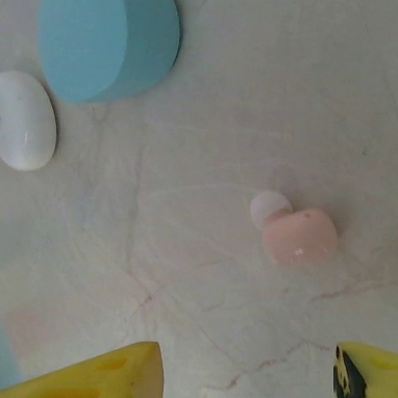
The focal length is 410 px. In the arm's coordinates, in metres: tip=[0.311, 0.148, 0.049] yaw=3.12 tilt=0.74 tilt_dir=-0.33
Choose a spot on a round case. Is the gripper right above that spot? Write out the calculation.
Round case: at (108, 28)
Spot straight below the gripper: (332, 302)
Offset right in the picture ≈ -0.063 m
Offset up in the picture ≈ 0.079 m
Picture right, in the arm's axes = (cos(yaw), sin(yaw)) = (cos(3.12), sin(3.12)) = (-1.000, 0.022)
Picture up, in the arm's axes = (-sin(yaw), cos(yaw)) = (-0.022, -1.000)
Move = offset right × picture right + offset up × picture up = -0.063 × (-1.000, 0.022) + 0.079 × (-0.022, -1.000) = (0.061, -0.080) m
Goal = tip + move = (0.311, 0.148) + (0.061, -0.080) = (0.372, 0.068) m
Distance to move = √(0.061² + (-0.080)²) = 0.101 m
Lined up (within 0.02 m)? 0.101 ≥ 0.02, so no
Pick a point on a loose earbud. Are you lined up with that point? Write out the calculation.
Loose earbud: at (298, 237)
Spot straight below the gripper: (332, 302)
Offset right in the picture ≈ -0.004 m
Offset up in the picture ≈ 0.022 m
Picture right, in the arm's axes = (cos(yaw), sin(yaw)) = (cos(3.12), sin(3.12)) = (-1.000, 0.022)
Picture up, in the arm's axes = (-sin(yaw), cos(yaw)) = (-0.022, -1.000)
Move = offset right × picture right + offset up × picture up = -0.004 × (-1.000, 0.022) + 0.022 × (-0.022, -1.000) = (0.004, -0.022) m
Goal = tip + move = (0.311, 0.148) + (0.004, -0.022) = (0.315, 0.126) m
Distance to move = √(0.004² + (-0.022)²) = 0.022 m
Lined up (within 0.02 m)? 0.022 ≥ 0.02, so no
